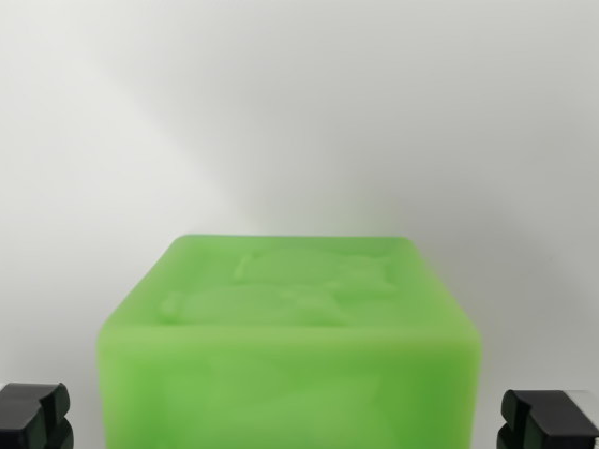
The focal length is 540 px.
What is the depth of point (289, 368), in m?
0.078
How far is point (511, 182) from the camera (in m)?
0.122
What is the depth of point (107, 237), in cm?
12.6
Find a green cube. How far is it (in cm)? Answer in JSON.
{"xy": [286, 375], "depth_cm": 7.8}
